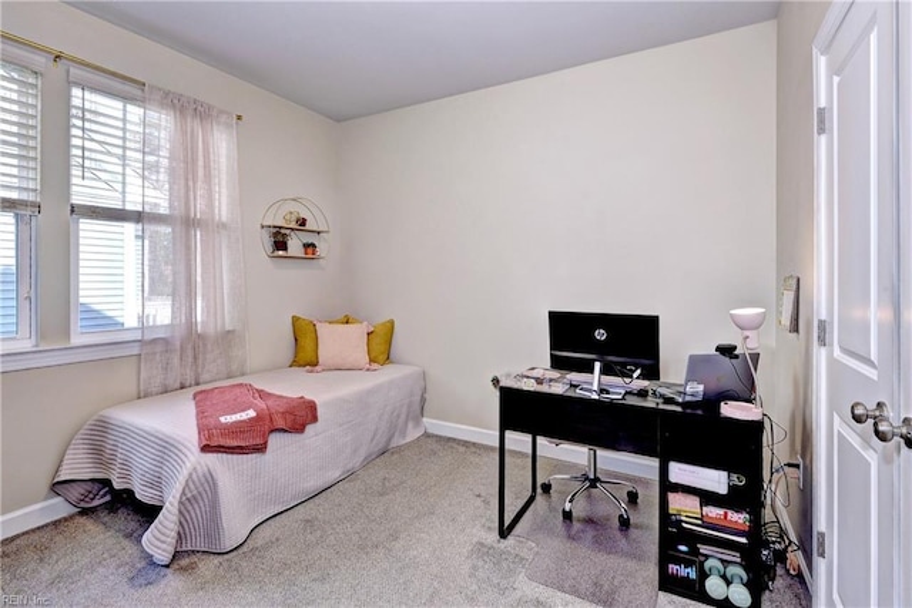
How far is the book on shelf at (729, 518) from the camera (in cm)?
164.6
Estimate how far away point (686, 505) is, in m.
1.724
